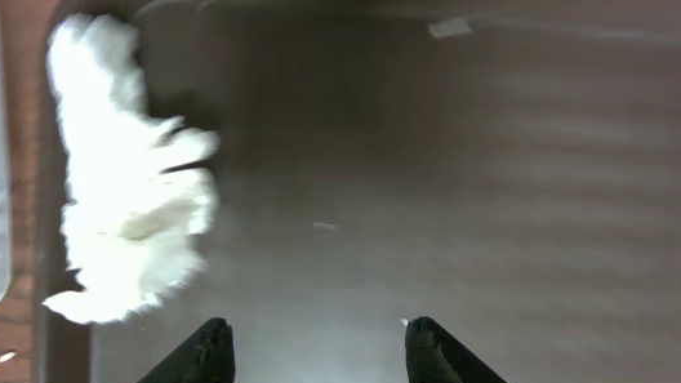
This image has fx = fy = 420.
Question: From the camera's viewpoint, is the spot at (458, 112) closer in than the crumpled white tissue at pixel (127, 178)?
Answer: No.

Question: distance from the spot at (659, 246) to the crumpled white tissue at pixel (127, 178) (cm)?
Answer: 20.9 cm or so.

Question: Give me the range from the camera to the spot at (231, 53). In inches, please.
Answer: It's about 6.2 in away.

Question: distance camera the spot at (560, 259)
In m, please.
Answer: I'd estimate 0.176 m.

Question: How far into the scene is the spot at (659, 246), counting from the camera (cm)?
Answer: The depth is 18.0 cm.

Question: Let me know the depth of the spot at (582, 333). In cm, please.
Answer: Its depth is about 17.8 cm.

